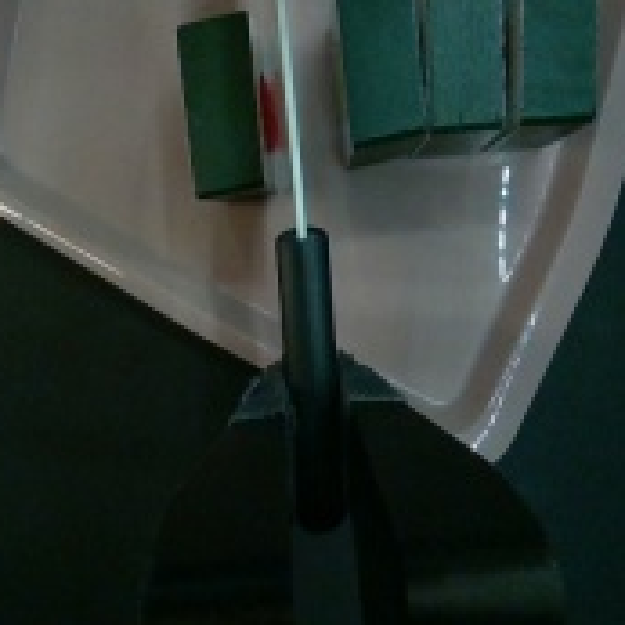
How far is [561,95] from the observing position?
148mm

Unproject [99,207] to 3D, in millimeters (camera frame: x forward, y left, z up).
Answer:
(185, 70, 26)

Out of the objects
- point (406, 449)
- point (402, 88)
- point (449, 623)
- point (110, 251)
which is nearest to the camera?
point (449, 623)

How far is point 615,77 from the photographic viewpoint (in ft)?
0.571

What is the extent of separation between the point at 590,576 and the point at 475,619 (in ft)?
0.484

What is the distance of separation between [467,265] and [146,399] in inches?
4.38

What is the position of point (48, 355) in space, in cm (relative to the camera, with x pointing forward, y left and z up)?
(18.8, 8.9, -1.1)

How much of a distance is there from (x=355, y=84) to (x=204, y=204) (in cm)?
6.1

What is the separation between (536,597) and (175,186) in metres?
0.147

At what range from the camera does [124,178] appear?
7.26 inches

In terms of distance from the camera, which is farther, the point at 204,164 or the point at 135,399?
the point at 135,399

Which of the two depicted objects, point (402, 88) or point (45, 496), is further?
point (45, 496)

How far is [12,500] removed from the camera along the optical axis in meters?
0.189

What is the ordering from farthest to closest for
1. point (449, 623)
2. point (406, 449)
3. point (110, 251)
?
point (110, 251)
point (406, 449)
point (449, 623)

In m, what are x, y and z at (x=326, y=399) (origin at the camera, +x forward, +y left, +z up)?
(0.118, -0.003, -0.013)

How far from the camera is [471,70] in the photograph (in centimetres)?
14.9

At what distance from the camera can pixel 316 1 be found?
0.183 m

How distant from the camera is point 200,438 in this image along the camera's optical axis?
189mm

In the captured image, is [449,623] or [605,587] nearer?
[449,623]

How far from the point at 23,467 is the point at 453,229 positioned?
6.15 inches

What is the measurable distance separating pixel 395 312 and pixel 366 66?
0.204 ft

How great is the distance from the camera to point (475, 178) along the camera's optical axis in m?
0.185

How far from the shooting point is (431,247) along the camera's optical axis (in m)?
0.186
